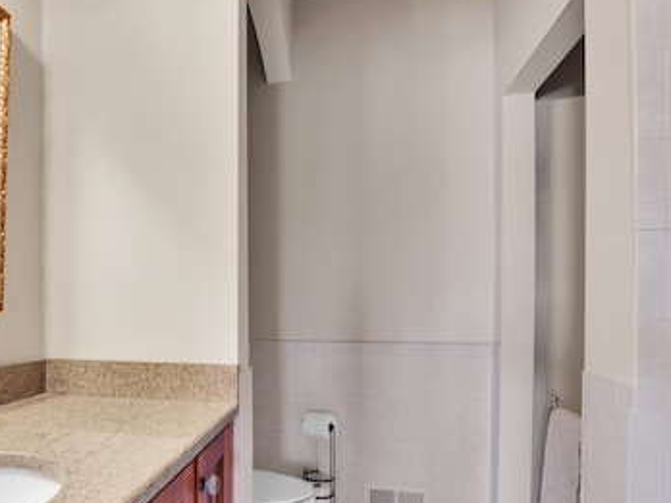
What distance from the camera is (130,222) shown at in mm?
1244

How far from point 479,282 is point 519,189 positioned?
0.42 metres

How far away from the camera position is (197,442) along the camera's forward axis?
33.1 inches

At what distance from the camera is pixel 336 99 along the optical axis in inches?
98.0

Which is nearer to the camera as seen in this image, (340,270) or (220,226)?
(220,226)

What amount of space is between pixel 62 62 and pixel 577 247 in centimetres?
213

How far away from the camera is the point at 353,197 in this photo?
2434 mm

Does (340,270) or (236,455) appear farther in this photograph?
(340,270)

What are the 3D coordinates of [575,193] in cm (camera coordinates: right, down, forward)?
(97, -22, 237)

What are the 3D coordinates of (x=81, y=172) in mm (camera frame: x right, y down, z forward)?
(-723, -229, 1267)

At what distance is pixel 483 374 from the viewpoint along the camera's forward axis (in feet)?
7.58

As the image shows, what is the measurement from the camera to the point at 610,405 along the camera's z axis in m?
1.34

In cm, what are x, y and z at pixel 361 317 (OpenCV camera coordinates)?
(10, 33, 237)

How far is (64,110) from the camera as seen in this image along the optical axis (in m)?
1.29

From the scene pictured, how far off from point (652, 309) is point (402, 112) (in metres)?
1.49

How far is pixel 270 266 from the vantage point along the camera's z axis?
2.40m

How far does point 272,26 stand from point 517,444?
2075mm

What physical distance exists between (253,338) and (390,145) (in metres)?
1.13

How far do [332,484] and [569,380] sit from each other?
44.2 inches

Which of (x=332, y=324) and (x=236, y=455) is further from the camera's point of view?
(x=332, y=324)

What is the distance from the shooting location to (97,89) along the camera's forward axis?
1.30m
